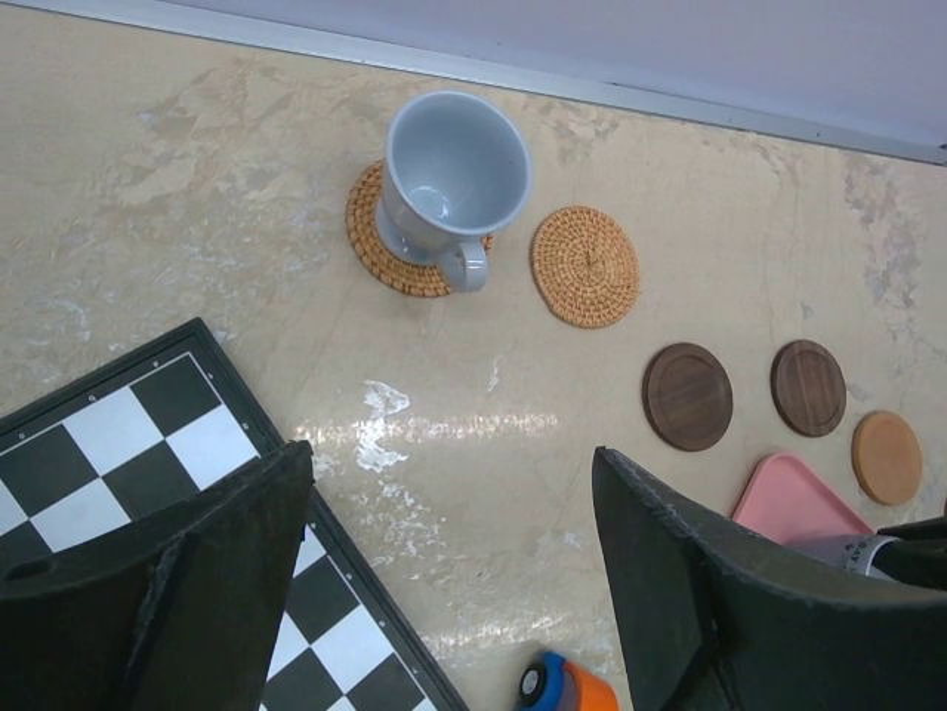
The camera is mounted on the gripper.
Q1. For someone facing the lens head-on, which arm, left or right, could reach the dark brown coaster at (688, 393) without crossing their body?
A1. left

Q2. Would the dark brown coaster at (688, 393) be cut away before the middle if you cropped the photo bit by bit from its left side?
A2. no

